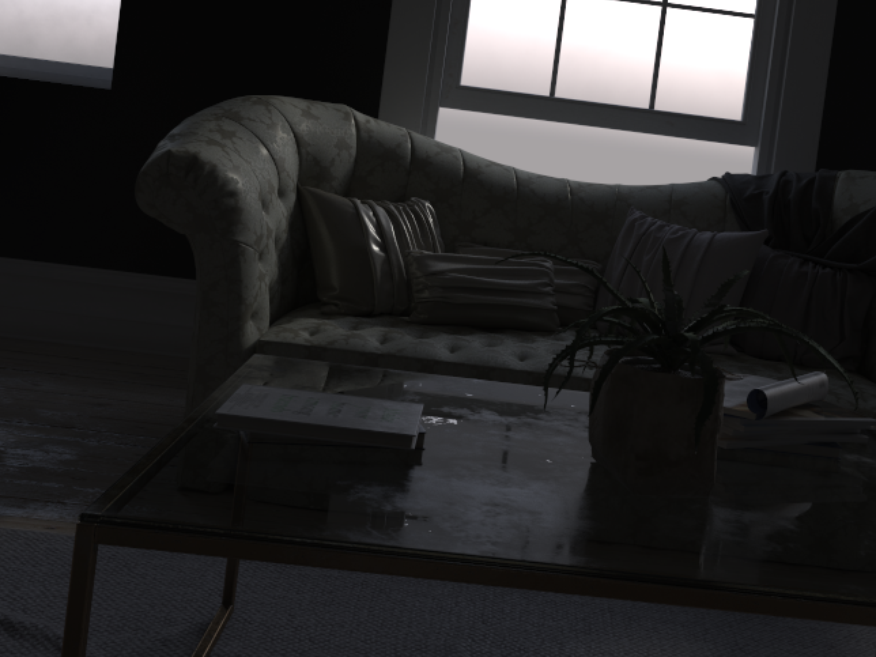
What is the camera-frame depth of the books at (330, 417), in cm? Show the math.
Opposite edges: (219, 406), (421, 427)
True size parallel to the image plane ≈ 32.7 cm
Size in the image = √((421 − 219)² + (427 − 406)²) = 203 px
Focal length ≈ 1210 px
Depth = focal length × true size ÷ size in the image = 1210 × 32.7 ÷ 203 = 194.9 cm
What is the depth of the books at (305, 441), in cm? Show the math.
Opposite edges: (253, 444), (425, 437)
True size parallel to the image plane ≈ 28.8 cm
Size in the image = √((425 − 253)² + (444 − 437)²) = 172 px
Depth = focal length × true size ÷ size in the image = 1210 × 28.8 ÷ 172 = 202.6 cm
